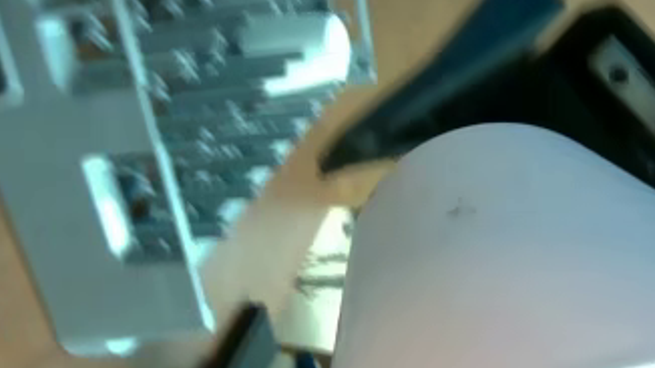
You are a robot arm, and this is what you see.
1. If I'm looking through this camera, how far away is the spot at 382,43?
about 878mm
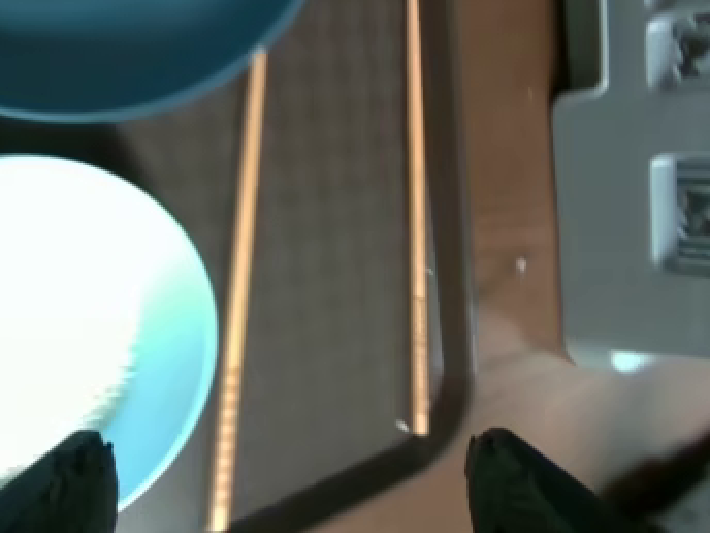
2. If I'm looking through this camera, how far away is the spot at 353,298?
about 325mm
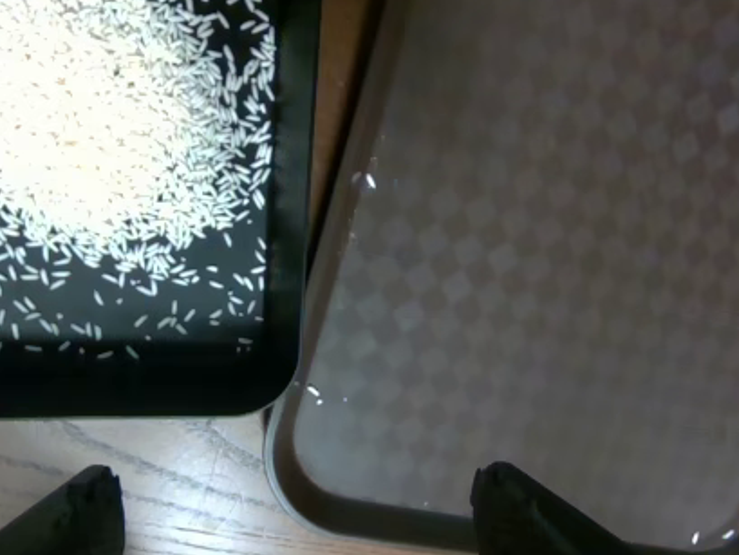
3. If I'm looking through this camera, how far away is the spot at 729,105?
about 293mm
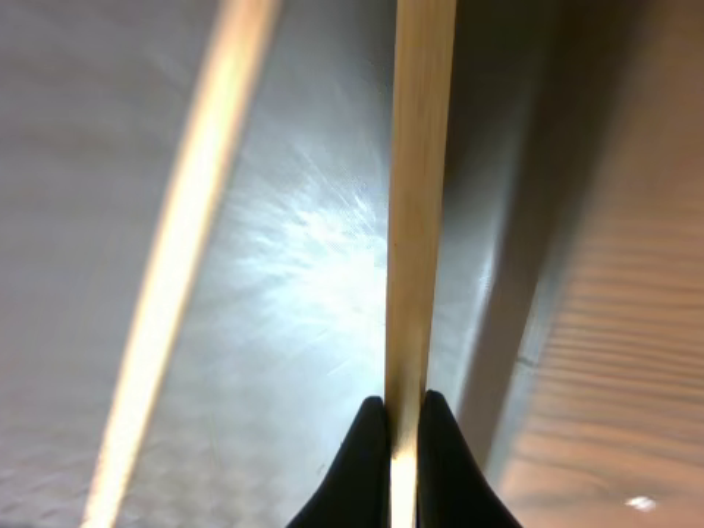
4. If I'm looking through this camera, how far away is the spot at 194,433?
about 170mm
